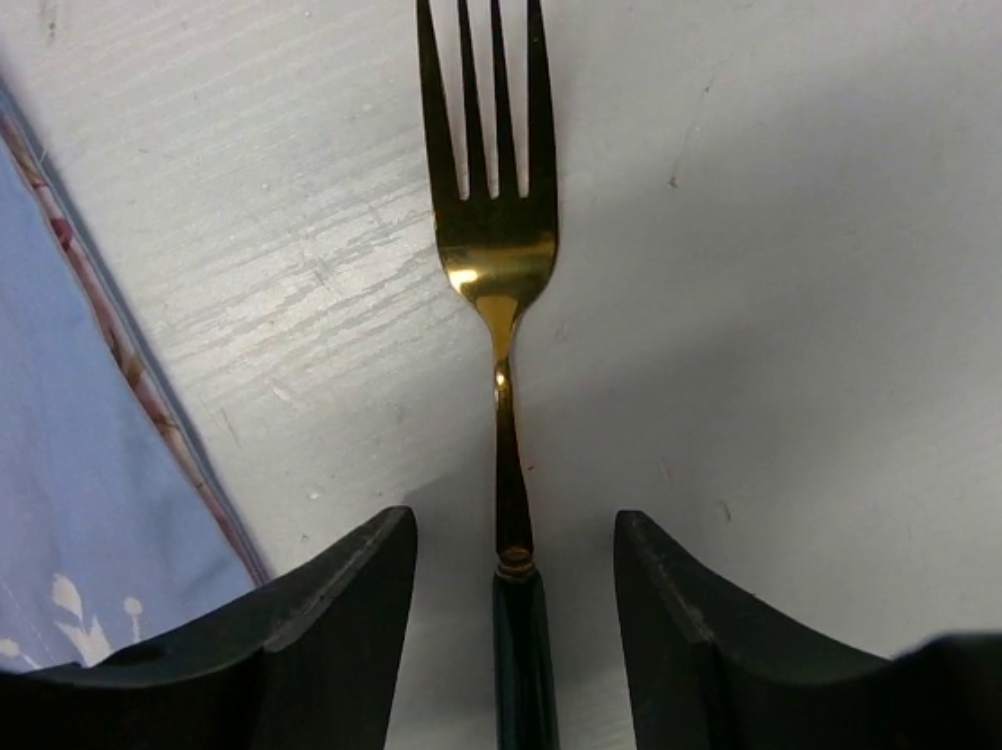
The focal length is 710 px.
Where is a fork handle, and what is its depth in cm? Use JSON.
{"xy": [522, 657], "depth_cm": 15.2}
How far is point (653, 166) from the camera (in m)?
0.13
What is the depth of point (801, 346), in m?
0.14
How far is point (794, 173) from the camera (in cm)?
13.2
